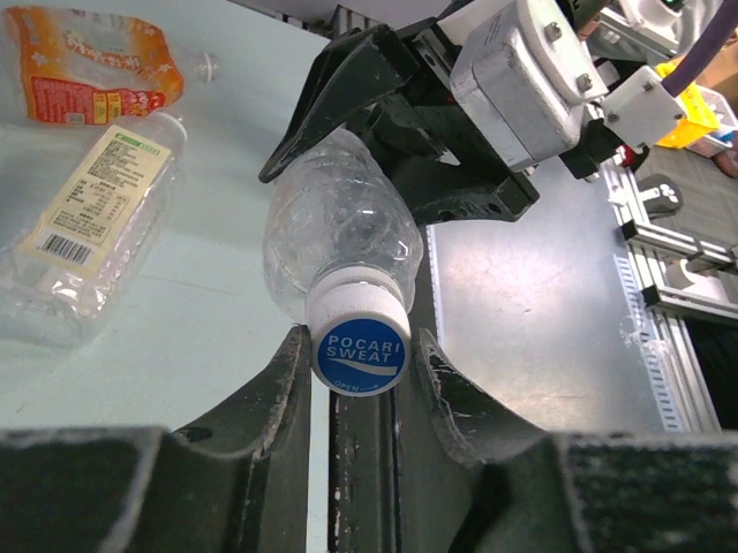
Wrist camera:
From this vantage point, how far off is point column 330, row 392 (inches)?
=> 3.7 in.
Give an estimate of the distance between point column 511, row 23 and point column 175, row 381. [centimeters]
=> 38.0 cm.
